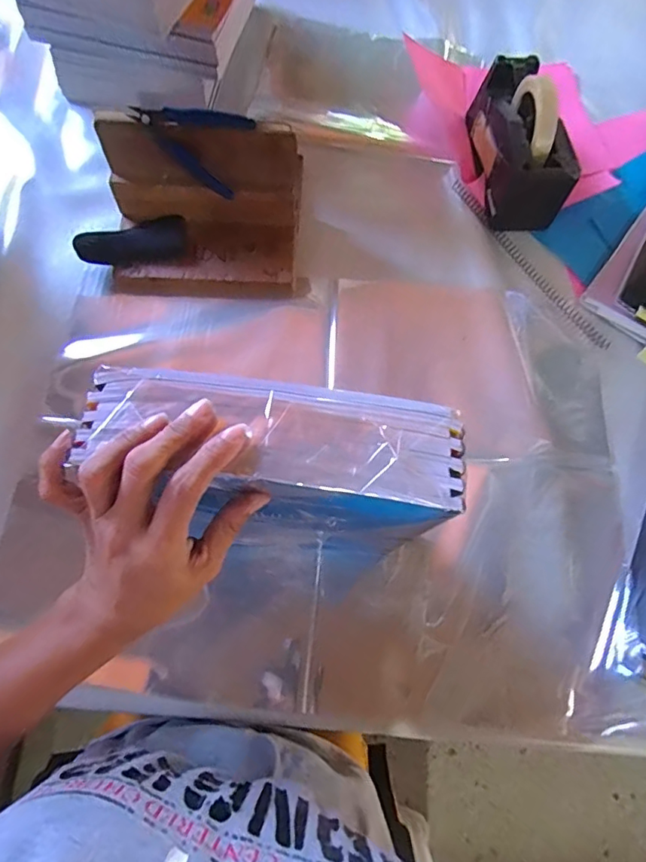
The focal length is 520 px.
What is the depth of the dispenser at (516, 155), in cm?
63.1
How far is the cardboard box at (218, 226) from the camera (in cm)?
57.8
